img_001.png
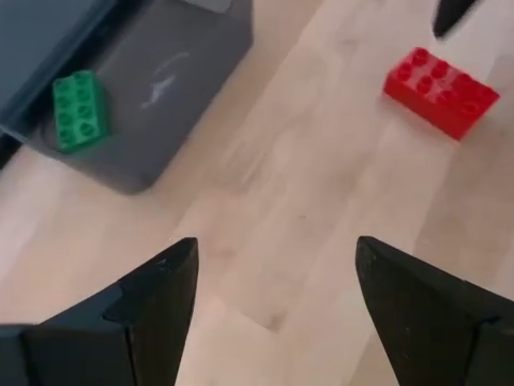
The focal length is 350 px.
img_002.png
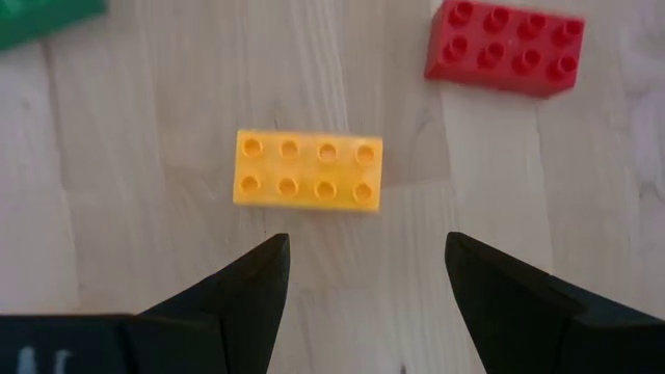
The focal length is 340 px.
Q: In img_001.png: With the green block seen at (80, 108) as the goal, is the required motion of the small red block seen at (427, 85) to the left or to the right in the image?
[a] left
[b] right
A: [a]
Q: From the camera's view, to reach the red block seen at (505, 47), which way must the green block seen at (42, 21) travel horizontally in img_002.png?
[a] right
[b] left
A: [a]
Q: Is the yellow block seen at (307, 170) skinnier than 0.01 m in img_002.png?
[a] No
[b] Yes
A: [a]
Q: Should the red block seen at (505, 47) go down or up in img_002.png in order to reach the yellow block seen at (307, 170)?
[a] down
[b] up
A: [a]
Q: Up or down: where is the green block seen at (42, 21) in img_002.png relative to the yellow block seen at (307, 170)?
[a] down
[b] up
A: [b]
